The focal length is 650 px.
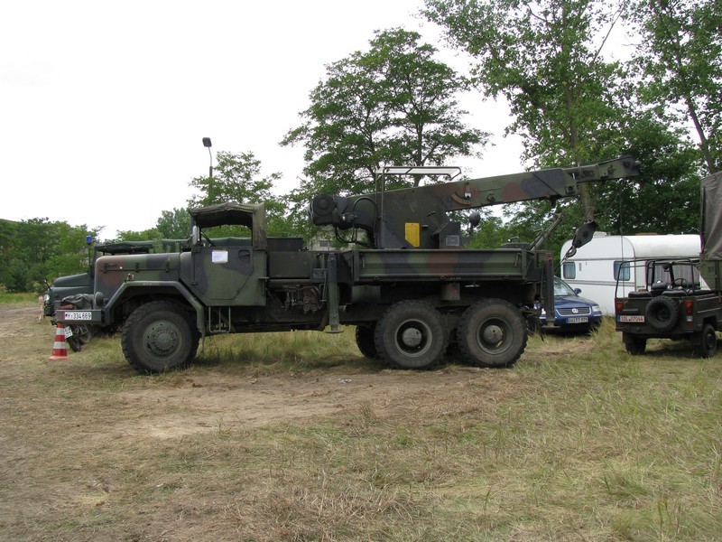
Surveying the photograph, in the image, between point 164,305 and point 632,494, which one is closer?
point 632,494

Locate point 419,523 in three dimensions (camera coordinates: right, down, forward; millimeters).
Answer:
(311, 1350, 3486)

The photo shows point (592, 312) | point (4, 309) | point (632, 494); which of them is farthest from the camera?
point (4, 309)

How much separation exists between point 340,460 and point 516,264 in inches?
232

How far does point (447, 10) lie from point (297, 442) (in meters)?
21.7

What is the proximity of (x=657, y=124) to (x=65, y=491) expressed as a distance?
74.9ft

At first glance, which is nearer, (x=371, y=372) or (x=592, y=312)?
(x=371, y=372)

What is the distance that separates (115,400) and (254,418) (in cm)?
192

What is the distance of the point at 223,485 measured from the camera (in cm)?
412

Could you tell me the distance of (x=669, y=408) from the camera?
601 centimetres

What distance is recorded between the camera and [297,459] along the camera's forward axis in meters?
4.67

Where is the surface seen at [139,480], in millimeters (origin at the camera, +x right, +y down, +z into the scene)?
(-1459, 1375, 4289)

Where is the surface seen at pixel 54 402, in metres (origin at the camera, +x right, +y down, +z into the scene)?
(-3.34, 1.43, 7.10)

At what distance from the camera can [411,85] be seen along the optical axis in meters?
23.9

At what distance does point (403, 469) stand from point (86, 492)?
2034 millimetres

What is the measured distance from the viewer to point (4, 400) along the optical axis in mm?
7188

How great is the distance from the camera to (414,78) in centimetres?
2388

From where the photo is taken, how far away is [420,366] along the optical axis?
30.8 ft

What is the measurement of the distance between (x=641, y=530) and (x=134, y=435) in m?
4.02

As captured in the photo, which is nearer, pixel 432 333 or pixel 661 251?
pixel 432 333

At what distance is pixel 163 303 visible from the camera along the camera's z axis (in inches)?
368

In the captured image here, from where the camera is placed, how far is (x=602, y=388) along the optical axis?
7.20m

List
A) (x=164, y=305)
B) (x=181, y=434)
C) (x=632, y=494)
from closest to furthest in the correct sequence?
(x=632, y=494)
(x=181, y=434)
(x=164, y=305)
